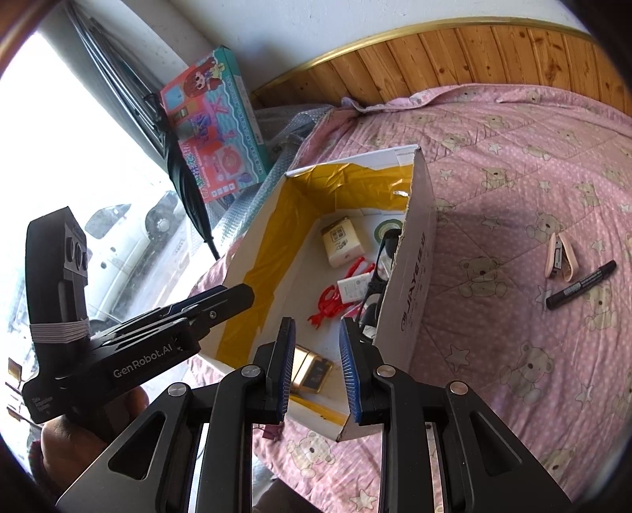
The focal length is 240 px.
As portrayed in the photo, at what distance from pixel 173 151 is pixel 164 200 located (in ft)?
13.277

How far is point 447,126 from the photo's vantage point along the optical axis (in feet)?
1.323

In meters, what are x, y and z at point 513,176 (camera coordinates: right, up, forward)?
(0.322, 0.137, 0.274)

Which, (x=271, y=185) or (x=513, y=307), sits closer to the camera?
(x=513, y=307)

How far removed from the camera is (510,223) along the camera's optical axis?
24.8cm

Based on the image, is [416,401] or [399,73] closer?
[416,401]

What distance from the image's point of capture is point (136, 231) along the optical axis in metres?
3.476

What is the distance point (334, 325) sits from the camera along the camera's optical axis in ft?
1.053

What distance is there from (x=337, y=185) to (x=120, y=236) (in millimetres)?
4392

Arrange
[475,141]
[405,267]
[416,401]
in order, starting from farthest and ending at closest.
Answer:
1. [475,141]
2. [405,267]
3. [416,401]

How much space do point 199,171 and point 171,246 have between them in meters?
3.633

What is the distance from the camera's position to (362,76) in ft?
1.738

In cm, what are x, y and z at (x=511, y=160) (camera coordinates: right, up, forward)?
(34.1, 17.4, 28.7)

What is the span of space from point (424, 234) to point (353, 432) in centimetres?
19.9

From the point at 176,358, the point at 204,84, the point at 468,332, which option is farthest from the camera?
the point at 204,84

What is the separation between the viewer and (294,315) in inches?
14.48

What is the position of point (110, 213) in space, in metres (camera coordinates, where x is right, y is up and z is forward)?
(-3.452, 0.824, 3.026)

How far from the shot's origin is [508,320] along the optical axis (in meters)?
0.197

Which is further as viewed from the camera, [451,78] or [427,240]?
[451,78]

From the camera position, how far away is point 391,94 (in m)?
0.541

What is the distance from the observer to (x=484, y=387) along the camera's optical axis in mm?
176

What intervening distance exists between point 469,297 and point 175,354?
0.287 m

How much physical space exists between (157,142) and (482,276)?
105.4 centimetres
